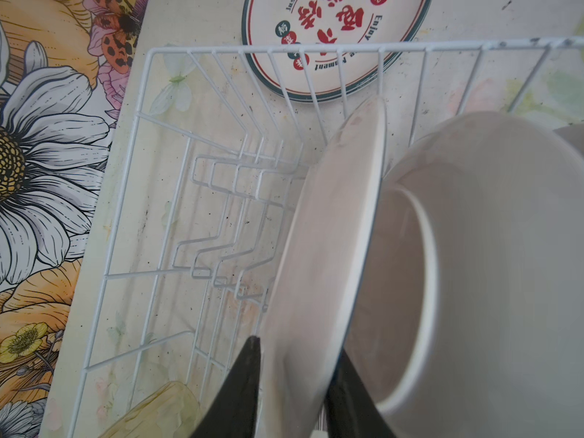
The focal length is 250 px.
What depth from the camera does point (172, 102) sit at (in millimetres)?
361

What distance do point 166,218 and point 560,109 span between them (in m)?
0.437

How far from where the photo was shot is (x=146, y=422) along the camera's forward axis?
0.255 m

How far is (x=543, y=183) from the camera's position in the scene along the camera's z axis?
0.245 ft

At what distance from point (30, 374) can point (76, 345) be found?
0.379 ft

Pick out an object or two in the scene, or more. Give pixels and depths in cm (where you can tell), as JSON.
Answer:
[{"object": "dish rack", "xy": [148, 152], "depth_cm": 37.8}, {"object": "upright plate", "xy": [322, 246]}]

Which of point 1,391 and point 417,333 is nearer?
point 417,333

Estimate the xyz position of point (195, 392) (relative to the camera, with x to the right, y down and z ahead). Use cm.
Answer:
(-12.5, 20.9, 32.5)

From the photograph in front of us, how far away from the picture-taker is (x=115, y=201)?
403mm

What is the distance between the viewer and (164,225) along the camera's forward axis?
14.12 inches

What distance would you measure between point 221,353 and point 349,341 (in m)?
0.226

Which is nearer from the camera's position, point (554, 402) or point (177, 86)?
point (554, 402)

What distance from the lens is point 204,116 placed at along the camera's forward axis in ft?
1.105

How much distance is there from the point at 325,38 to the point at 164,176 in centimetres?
27.7

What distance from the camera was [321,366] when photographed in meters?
0.064

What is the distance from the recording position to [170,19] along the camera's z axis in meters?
0.372

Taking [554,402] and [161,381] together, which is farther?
[161,381]

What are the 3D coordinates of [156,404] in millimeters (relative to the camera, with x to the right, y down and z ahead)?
(-147, 187, 273)
